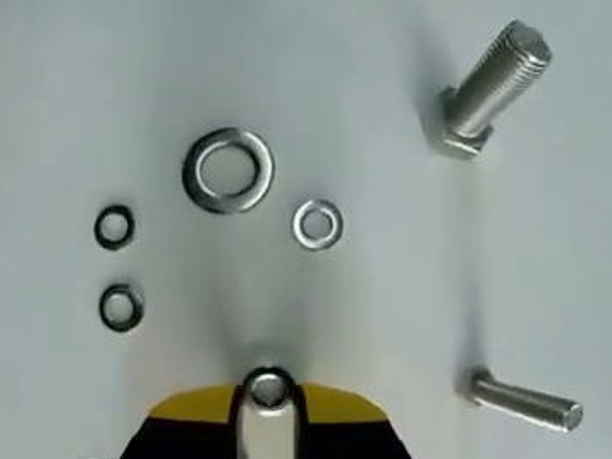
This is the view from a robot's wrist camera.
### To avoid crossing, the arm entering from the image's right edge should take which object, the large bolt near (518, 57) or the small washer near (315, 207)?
The large bolt.

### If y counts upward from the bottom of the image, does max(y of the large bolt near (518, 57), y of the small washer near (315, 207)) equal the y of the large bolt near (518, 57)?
Yes.

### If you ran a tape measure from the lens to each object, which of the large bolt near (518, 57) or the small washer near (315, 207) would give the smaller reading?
The large bolt.

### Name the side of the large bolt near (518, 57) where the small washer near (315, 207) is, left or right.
Left.

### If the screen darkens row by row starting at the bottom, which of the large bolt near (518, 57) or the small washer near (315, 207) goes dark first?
The small washer.

